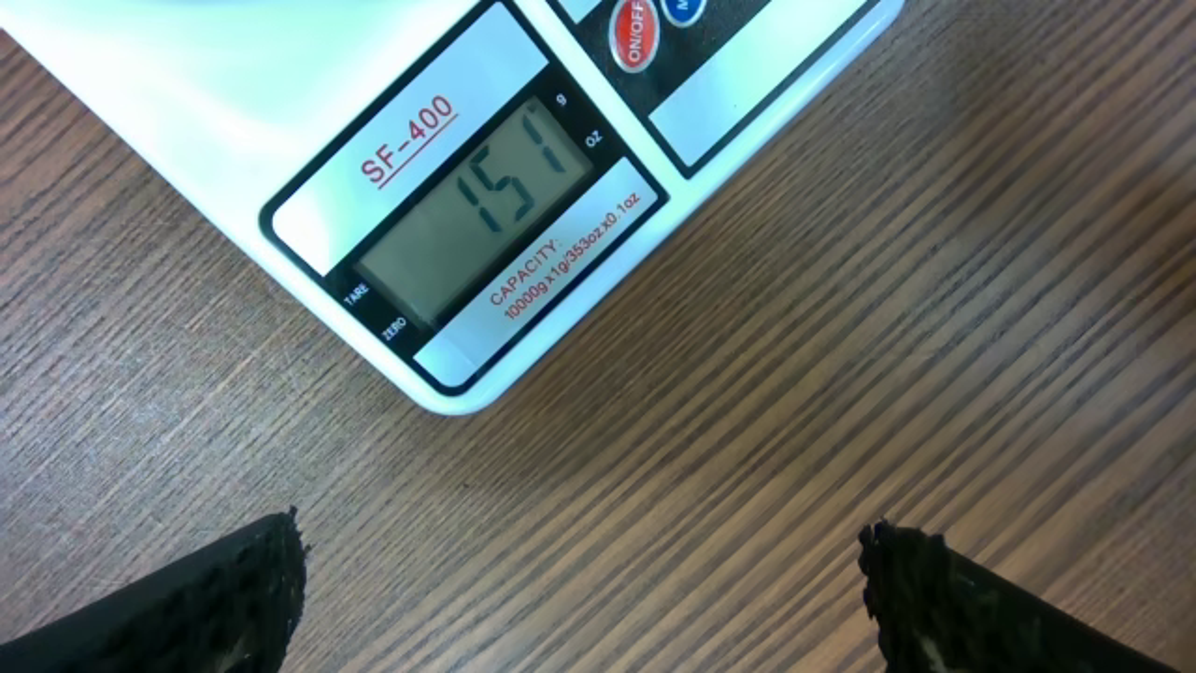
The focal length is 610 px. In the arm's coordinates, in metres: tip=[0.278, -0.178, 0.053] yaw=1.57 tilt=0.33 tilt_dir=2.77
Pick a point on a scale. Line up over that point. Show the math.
Scale: pixel (189, 113)
Where the gripper would land: (564, 428)
Gap right in the image ≈ -0.073 m
Gap up in the image ≈ 0.072 m
Image right, in the arm's axes = (cos(yaw), sin(yaw)) = (cos(1.57), sin(1.57)) = (0.001, 1.000)
Image up, in the arm's axes = (-sin(yaw), cos(yaw)) = (-1.000, 0.001)
Move = gap right * image right + gap up * image up = -0.073 * (0.001, 1.000) + 0.072 * (-1.000, 0.001) = (-0.072, -0.073) m
Goal = tip + move = (0.278, -0.178) + (-0.072, -0.073) = (0.206, -0.251) m
Distance to move = sqrt((-0.072)^2 + (-0.073)^2) = 0.103 m
Lined up already (within 0.02 m)? 0.103 >= 0.02, so no
